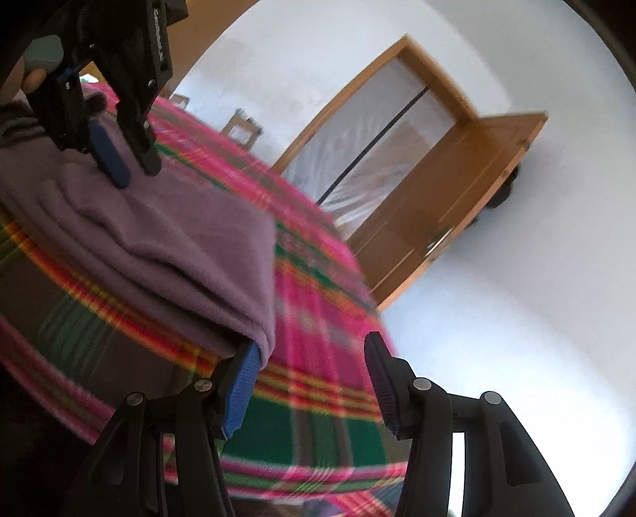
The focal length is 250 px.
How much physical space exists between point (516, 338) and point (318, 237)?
0.886 metres

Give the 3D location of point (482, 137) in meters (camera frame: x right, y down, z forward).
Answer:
(1.068, -0.883, 1.134)

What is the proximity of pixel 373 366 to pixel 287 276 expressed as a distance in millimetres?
168

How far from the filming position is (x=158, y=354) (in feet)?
0.299

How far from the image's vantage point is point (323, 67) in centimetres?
116.6

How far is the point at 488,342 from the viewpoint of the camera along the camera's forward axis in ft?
2.677

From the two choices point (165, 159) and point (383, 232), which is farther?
point (383, 232)

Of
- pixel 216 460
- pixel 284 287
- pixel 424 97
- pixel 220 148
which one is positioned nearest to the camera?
pixel 216 460

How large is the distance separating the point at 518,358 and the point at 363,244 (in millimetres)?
1257

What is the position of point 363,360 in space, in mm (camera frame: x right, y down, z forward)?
(45, 84, 225)

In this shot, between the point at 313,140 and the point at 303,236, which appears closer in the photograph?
the point at 303,236

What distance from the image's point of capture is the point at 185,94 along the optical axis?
1135 mm

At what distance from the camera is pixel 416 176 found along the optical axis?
1640 mm

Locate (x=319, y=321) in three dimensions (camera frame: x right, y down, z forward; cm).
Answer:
(0.2, 4.5, 22.6)

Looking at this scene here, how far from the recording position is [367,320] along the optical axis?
31.3 centimetres

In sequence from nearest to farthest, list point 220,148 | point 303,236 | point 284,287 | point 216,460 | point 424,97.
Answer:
point 216,460
point 284,287
point 303,236
point 220,148
point 424,97

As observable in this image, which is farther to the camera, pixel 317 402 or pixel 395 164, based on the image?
pixel 395 164

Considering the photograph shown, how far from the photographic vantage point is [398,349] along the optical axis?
1.218 meters

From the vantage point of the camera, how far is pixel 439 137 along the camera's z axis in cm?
165.4

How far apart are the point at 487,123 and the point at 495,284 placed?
3.918 ft

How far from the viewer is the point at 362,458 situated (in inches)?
5.10

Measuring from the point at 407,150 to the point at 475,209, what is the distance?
1070 mm

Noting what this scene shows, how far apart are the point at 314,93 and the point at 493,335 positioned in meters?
1.659
